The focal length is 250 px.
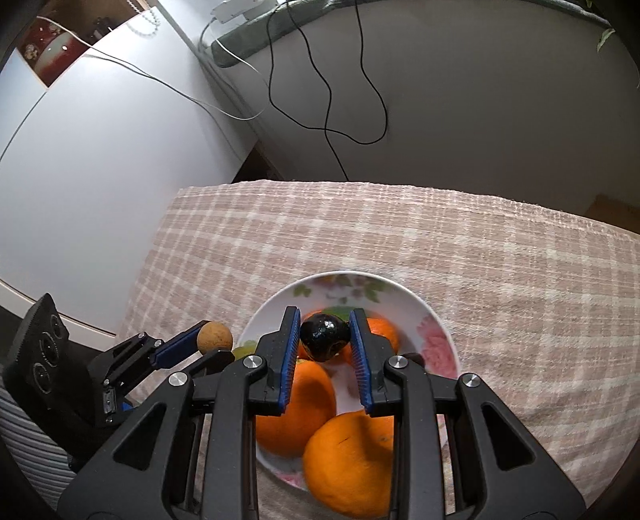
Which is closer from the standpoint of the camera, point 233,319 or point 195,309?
point 233,319

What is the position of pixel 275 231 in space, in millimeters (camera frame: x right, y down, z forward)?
(-54, -25, 282)

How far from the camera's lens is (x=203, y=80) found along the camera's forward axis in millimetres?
437

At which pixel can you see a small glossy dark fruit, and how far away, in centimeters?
(323,337), 11.9 centimeters

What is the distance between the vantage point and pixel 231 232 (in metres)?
0.311

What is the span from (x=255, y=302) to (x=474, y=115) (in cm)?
49.4

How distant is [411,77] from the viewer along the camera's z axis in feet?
1.120

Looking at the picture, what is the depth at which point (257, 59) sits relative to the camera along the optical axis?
14.98 inches

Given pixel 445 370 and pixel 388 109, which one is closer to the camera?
pixel 445 370

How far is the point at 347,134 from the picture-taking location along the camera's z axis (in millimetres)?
526

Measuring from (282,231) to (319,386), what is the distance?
18.0 centimetres

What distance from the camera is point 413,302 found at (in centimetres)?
15.8

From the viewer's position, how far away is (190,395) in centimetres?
6.1

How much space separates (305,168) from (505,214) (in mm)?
603

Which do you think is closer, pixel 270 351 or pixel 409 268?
pixel 270 351

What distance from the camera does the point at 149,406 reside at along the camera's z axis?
0.049m

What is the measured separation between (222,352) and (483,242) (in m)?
0.223

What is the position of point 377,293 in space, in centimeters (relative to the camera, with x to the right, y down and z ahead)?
(4.1, 3.0, 17.5)
